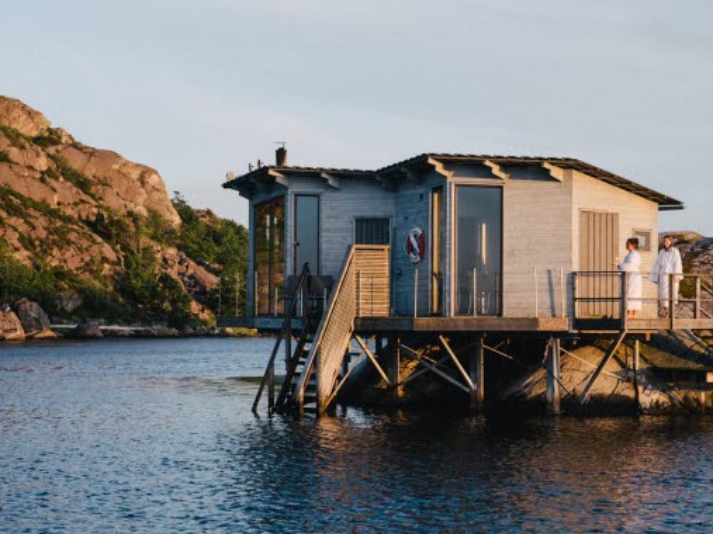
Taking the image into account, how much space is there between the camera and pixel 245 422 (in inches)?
1390

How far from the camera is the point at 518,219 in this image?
32910 millimetres

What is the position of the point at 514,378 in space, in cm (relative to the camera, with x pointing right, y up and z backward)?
(537, -381, -3610)

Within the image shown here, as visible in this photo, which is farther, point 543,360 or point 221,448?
point 543,360

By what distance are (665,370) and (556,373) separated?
137 inches

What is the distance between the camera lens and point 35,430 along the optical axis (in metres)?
34.1

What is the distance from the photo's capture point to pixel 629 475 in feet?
79.4

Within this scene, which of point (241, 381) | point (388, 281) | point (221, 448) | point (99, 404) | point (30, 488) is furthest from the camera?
point (241, 381)

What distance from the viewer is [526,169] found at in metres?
32.9

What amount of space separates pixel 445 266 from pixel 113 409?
1614 centimetres

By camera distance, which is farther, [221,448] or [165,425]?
[165,425]

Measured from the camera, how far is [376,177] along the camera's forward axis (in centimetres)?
3586

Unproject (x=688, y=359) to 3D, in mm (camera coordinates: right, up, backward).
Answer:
(10654, -2957, -34075)

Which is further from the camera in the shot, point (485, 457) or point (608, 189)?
point (608, 189)

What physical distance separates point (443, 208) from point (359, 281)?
3.67 metres

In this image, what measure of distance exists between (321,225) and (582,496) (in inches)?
650

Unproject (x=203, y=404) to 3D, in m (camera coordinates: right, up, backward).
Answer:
(-6.30, -5.64, -43.39)

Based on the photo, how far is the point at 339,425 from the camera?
32777 mm

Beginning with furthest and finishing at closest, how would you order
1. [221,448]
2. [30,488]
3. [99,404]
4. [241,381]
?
[241,381] → [99,404] → [221,448] → [30,488]

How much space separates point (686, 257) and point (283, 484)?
24.0m

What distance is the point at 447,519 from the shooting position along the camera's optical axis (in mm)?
19836

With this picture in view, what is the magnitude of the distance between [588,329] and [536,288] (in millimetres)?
2002

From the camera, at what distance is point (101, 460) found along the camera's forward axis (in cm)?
2778
